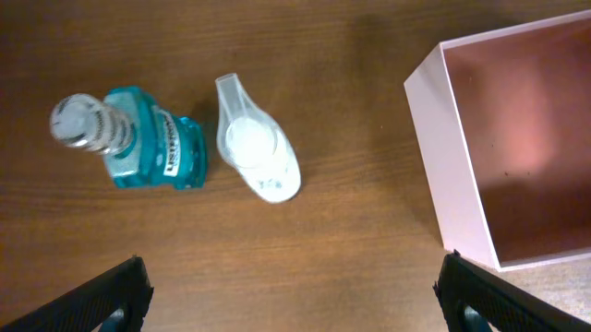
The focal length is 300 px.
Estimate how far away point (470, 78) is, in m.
0.34
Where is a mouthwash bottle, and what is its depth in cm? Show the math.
Position in the image: (149, 142)
Edges: (111, 176), (155, 101)
Span in pixels = sqrt((155 - 111)^2 + (176 - 101)^2) = 87 px
Physical span ≈ 6.6 cm
Depth = focal length * physical span / span in pixels = 300 * 6.6 / 87 = 22.8 cm
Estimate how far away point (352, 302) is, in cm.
32.1
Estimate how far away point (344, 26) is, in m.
0.35
